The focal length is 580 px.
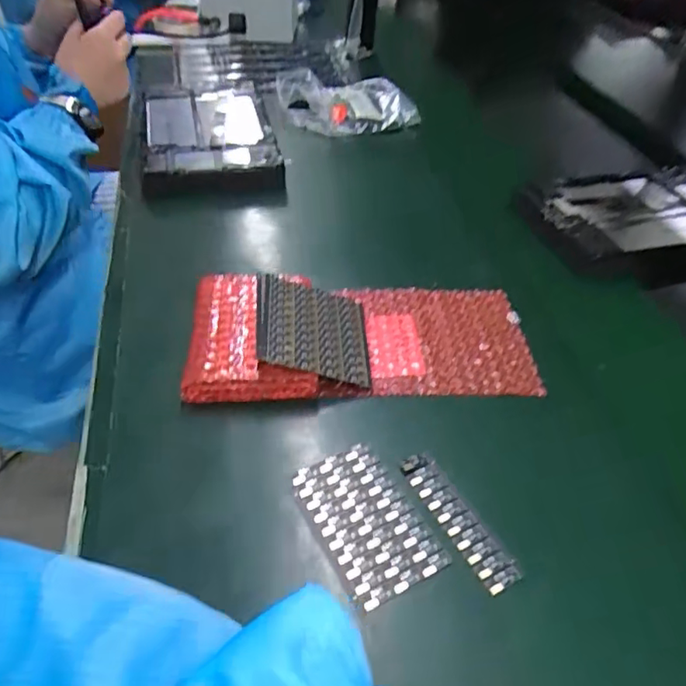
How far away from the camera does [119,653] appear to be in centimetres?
24.0

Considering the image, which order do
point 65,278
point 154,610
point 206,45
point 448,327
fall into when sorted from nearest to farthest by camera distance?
point 154,610
point 448,327
point 65,278
point 206,45

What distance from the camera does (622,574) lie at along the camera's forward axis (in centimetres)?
78.1

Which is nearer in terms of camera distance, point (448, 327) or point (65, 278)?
point (448, 327)

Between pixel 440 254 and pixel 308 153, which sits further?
pixel 440 254

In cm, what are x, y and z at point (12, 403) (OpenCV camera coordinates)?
(-41.1, 7.6, 71.6)

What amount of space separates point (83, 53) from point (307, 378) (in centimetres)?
58.1

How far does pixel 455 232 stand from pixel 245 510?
2.492ft

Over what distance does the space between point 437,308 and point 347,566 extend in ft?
0.794

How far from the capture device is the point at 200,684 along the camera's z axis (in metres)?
0.222

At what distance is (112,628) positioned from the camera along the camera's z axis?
248mm

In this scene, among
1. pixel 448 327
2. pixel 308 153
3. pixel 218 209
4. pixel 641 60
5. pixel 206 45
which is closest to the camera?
pixel 448 327

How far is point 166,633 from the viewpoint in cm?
25.2

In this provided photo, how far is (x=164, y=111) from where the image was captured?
77.0 centimetres

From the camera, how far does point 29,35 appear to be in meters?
0.770

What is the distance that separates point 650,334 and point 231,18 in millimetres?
870

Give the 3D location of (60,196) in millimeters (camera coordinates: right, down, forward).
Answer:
(-285, -148, 581)

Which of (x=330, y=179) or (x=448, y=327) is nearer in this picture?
(x=448, y=327)

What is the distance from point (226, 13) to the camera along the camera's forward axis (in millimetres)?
1017

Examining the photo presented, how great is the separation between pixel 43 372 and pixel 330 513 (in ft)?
1.729

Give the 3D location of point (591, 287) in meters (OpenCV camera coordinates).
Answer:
(0.259, -0.058, 0.600)

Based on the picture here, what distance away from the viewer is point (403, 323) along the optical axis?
48.9 cm

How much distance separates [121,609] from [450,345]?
30.6 centimetres
